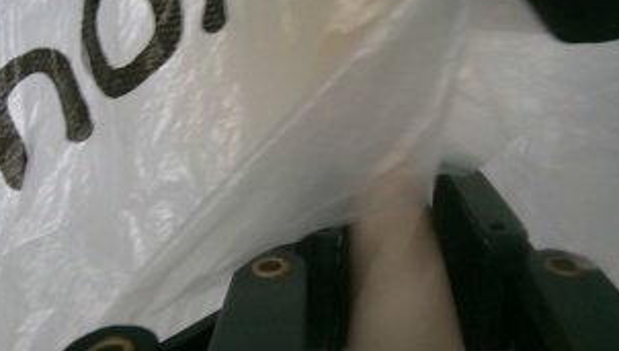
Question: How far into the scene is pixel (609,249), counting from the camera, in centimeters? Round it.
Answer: 14cm.

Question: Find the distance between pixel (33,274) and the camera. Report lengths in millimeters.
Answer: 153mm.

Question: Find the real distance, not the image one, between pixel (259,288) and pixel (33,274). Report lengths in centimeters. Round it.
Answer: 12cm.

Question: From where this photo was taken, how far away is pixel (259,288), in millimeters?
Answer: 65mm.

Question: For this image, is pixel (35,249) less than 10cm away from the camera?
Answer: No.

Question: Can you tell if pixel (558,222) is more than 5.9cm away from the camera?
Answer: Yes.

